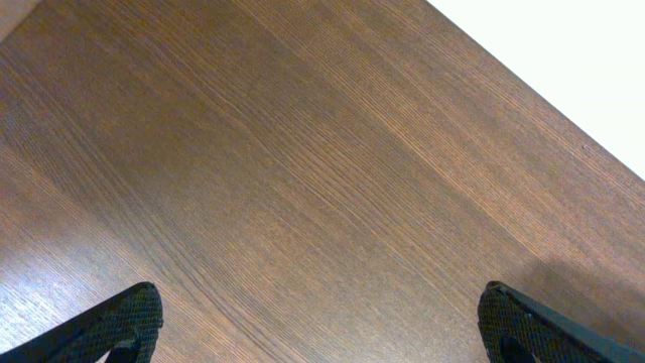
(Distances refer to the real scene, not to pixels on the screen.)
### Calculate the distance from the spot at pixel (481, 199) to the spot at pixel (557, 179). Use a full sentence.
The segment joining the spot at pixel (481, 199) and the spot at pixel (557, 179) has a length of 0.095 metres.

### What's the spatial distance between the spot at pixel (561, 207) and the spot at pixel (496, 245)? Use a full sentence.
Measured in 3D, the distance from the spot at pixel (561, 207) to the spot at pixel (496, 245) is 0.090 metres.

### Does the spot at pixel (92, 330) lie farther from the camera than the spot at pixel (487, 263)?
no

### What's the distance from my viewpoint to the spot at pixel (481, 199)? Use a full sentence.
The depth of the spot at pixel (481, 199) is 0.367 metres.

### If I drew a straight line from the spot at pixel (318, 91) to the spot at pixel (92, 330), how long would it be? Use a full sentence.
The vector from the spot at pixel (318, 91) to the spot at pixel (92, 330) has a length of 0.330 metres.

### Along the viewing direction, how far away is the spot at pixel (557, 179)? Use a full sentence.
The z-distance from the camera to the spot at pixel (557, 179) is 0.373 metres.

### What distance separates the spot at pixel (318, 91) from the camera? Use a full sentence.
The spot at pixel (318, 91) is at a depth of 0.367 metres.

